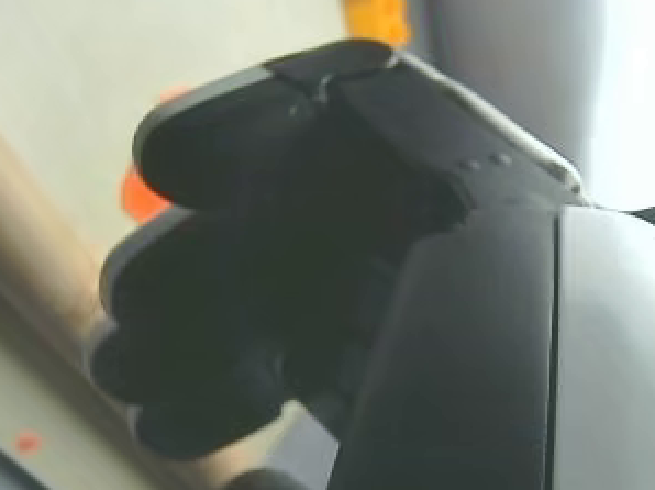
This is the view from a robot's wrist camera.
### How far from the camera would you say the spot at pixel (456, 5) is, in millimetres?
about 417 millimetres

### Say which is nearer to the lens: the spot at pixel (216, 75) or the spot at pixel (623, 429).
the spot at pixel (623, 429)

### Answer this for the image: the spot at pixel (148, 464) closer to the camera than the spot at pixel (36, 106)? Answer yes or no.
no

